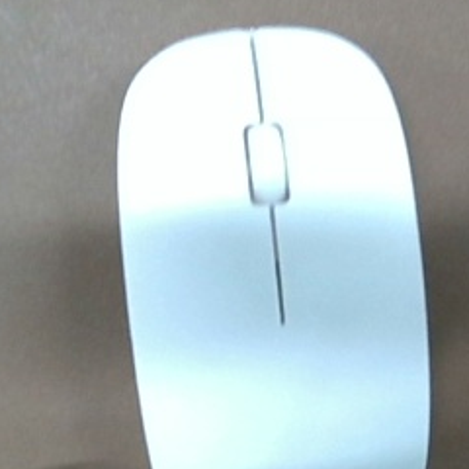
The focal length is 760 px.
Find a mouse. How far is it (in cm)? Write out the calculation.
Pixel: (272, 241)
Edges: (128, 307), (422, 277)
Apparent size = √((422 - 128)² + (307 - 277)²) = 296 px
Physical size ≈ 5.7 cm
Distance from the camera = focal length × physical size / apparent size = 760 × 5.7 / 296 = 14.6 cm
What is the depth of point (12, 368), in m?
0.164
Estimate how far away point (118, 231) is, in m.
0.163
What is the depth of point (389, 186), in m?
0.148
